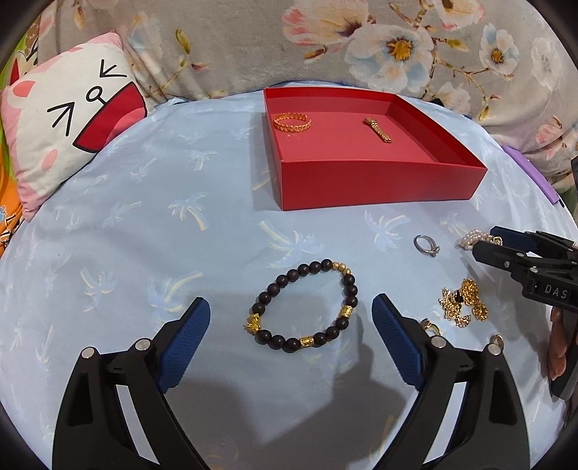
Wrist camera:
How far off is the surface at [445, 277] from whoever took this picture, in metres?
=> 0.141 metres.
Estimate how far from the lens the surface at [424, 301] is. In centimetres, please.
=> 13.0 centimetres.
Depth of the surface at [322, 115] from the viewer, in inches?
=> 12.9 inches.
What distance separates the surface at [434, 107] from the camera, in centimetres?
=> 39.0 centimetres.
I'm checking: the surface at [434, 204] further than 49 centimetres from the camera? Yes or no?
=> No.
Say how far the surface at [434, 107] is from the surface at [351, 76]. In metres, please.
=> 0.219 metres.
